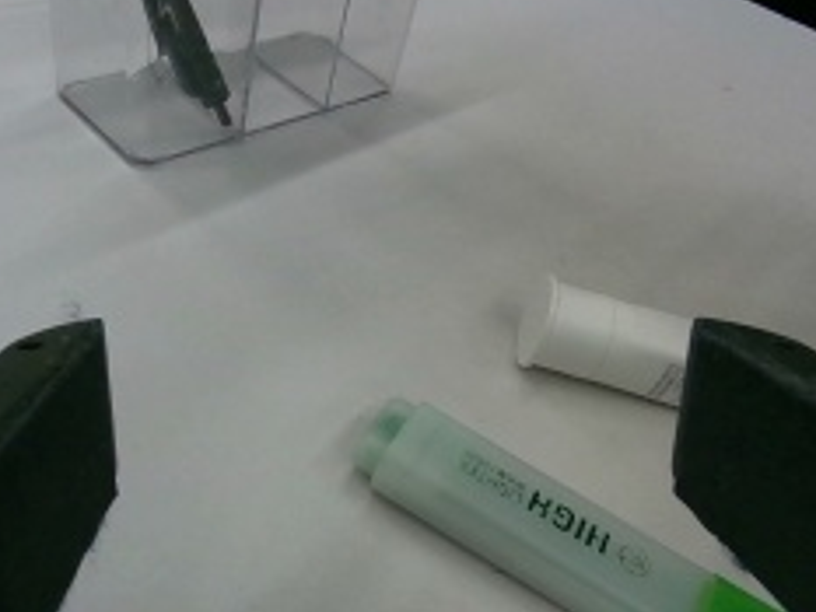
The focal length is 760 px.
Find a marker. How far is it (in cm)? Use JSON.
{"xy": [572, 547], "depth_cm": 16.3}
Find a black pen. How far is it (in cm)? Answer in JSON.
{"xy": [180, 12], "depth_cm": 22.5}
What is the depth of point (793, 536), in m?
0.08
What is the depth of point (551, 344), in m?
0.20
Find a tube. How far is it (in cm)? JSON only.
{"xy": [618, 344], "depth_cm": 20.3}
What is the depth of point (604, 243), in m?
0.27
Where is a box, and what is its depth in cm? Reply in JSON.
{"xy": [260, 8], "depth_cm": 24.3}
